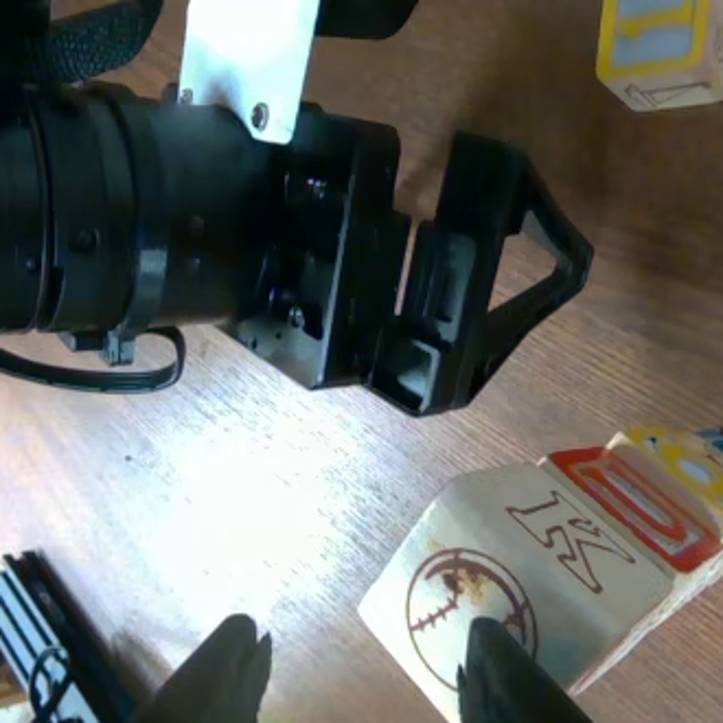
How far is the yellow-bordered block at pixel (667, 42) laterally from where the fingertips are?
Should be 3.3 in to the right.
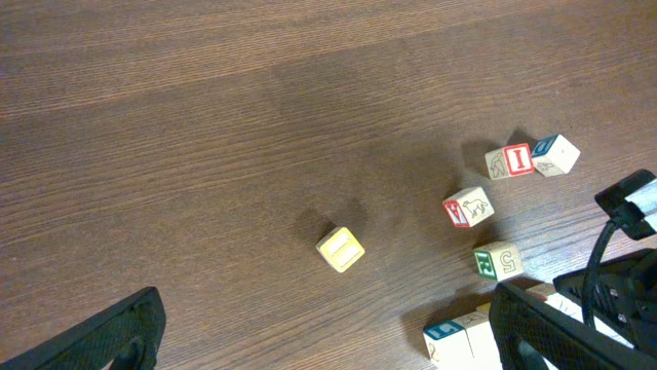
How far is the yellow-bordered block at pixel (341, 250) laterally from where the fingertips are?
Should be 0.4 in to the right.
